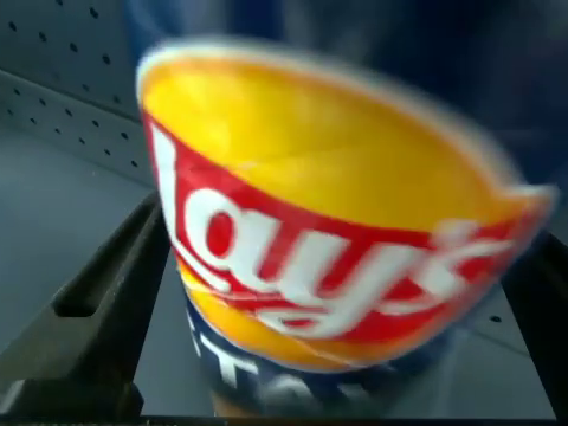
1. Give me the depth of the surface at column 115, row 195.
30.6 cm
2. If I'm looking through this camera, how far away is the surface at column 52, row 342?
7.0 cm
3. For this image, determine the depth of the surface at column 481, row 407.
20.8 cm
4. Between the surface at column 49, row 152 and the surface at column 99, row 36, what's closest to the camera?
the surface at column 99, row 36
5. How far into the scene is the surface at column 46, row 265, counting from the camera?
26.0 cm
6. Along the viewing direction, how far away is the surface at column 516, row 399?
20.9 cm
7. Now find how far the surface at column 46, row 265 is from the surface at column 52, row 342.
22.3 cm
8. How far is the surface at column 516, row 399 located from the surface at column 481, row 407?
2.2 cm
